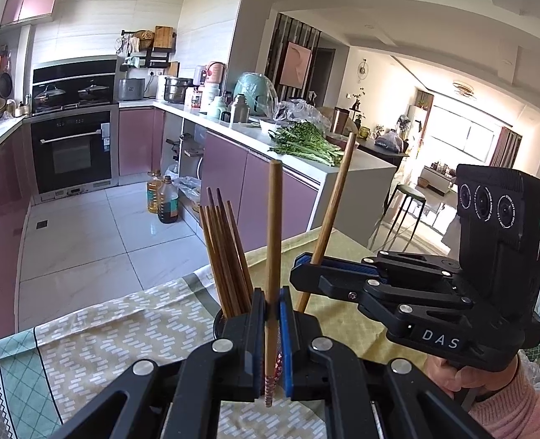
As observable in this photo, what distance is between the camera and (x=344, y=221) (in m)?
1.03

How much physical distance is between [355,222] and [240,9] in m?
1.64

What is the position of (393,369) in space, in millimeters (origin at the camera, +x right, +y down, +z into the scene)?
(37, 45, 62)

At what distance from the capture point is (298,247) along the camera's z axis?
0.54m

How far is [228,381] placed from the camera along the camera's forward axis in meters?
0.07

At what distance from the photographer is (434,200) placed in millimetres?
3922

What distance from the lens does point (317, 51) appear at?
3795 mm

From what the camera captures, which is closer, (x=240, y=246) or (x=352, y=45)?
(x=240, y=246)

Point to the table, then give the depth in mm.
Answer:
(108,360), 243 mm

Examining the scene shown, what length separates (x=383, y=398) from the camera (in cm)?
5.9

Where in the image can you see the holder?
(222, 322)

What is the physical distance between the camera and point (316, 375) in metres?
0.07

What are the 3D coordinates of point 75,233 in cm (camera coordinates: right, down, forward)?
(-138.4, 8.8, 144.2)

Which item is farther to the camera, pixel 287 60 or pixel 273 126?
pixel 287 60

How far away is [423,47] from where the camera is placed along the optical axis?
9.141 ft

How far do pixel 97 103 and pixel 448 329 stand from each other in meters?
2.48

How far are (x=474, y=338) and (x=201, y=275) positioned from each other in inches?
15.42

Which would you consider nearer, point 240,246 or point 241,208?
point 240,246

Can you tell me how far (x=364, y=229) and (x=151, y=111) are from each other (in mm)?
2000
